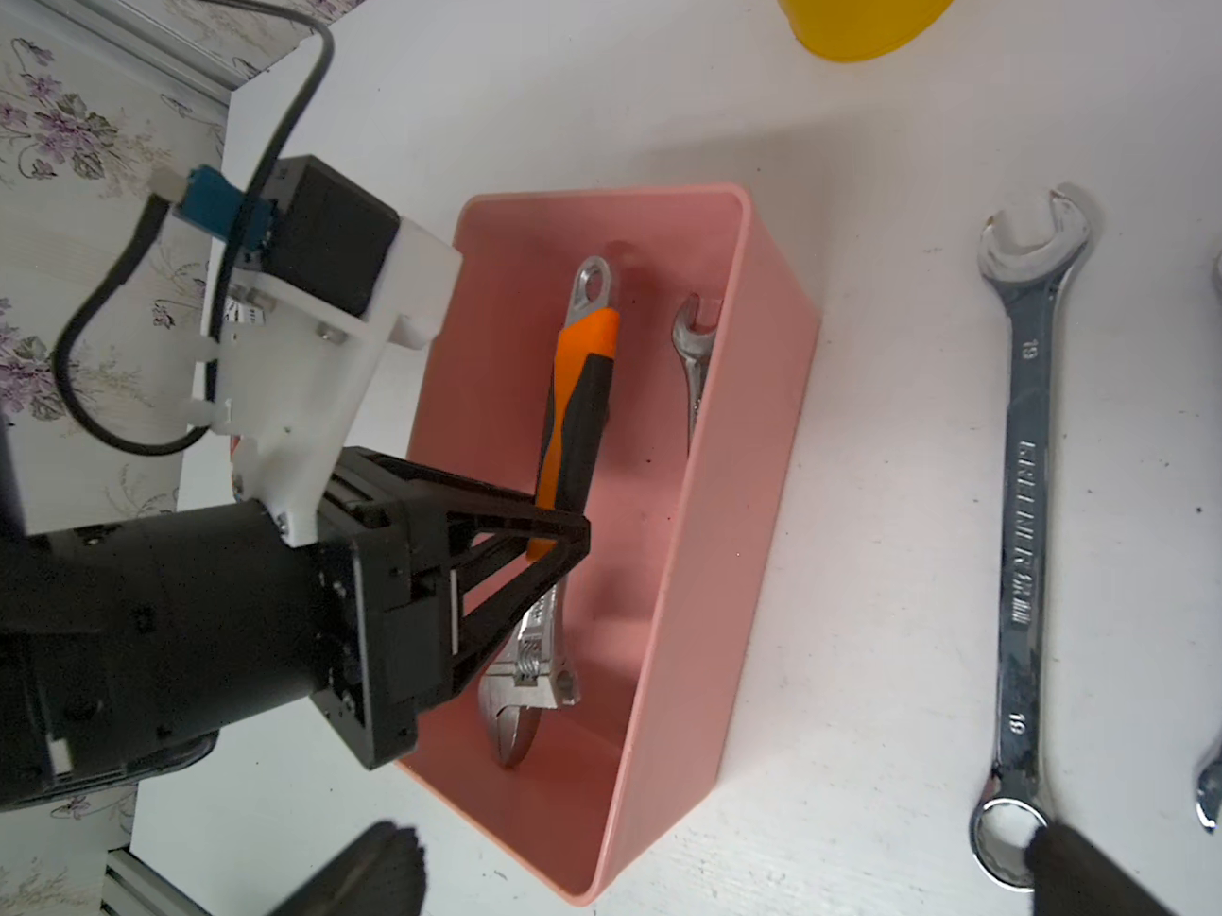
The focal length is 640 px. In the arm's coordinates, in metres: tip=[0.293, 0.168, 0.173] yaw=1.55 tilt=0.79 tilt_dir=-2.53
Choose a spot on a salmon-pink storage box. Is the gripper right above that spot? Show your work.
Salmon-pink storage box: pixel (685, 615)
Spot straight below the gripper: (938, 704)
Gap right in the picture ~ -0.073 m
Gap up in the picture ~ 0.030 m
Picture right, in the arm's axes = (cos(yaw), sin(yaw)) = (cos(1.55), sin(1.55)) = (0.021, 1.000)
Picture up, in the arm's axes = (-sin(yaw), cos(yaw)) = (-1.000, 0.021)
Move = gap right * picture right + gap up * picture up = -0.073 * (0.021, 1.000) + 0.030 * (-1.000, 0.021) = (-0.032, -0.072) m
New position = tip + move = (0.293, 0.168) + (-0.032, -0.072) = (0.261, 0.096) m
Length of the move = sqrt((-0.032)**2 + (-0.072)**2) = 0.079 m
Lined up (within 0.02 m)? 0.079 >= 0.02, so no
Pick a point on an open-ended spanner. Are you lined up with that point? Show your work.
Open-ended spanner: pixel (1032, 273)
Spot straight below the gripper: (938, 704)
Gap right in the picture ~ 0.041 m
Gap up in the picture ~ 0.148 m
Picture right, in the arm's axes = (cos(yaw), sin(yaw)) = (cos(1.55), sin(1.55)) = (0.021, 1.000)
Picture up, in the arm's axes = (-sin(yaw), cos(yaw)) = (-1.000, 0.021)
Move = gap right * picture right + gap up * picture up = 0.041 * (0.021, 1.000) + 0.148 * (-1.000, 0.021) = (-0.147, 0.044) m
New position = tip + move = (0.293, 0.168) + (-0.147, 0.044) = (0.146, 0.212) m
Length of the move = sqrt((-0.147)**2 + 0.044**2) = 0.153 m
Lined up (within 0.02 m)? 0.153 >= 0.02, so no
